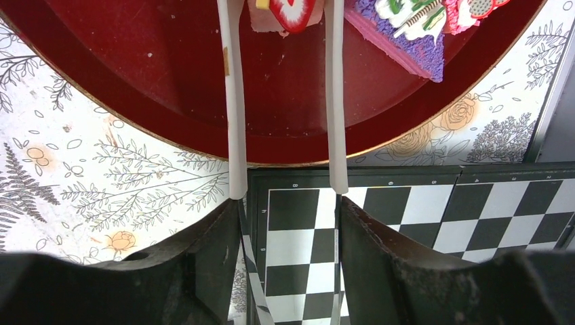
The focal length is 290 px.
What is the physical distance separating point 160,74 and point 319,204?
0.134 m

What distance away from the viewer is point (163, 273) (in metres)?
0.061

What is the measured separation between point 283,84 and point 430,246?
0.186 m

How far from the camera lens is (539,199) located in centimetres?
25.1

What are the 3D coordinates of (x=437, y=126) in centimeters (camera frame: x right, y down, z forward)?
(11.1, -3.0, 22.1)

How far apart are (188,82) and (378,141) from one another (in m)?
0.124

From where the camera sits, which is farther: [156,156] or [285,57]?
[156,156]

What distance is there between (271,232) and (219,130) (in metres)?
0.085

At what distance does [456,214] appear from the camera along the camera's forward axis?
24.0 centimetres

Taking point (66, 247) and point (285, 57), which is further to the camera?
point (66, 247)

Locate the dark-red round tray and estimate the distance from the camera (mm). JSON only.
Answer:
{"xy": [135, 81], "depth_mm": 169}

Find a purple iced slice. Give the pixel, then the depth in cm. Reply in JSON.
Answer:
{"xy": [407, 34], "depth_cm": 14.8}

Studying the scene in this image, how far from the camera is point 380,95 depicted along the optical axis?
198 mm

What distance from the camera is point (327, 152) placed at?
0.630 ft

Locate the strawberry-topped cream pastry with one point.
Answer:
(291,10)

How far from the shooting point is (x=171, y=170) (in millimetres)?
204

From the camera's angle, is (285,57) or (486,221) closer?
(285,57)

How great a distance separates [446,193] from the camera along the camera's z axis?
0.227m

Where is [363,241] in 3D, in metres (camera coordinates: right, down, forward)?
(0.024, 0.024, 0.094)

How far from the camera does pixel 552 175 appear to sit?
239mm
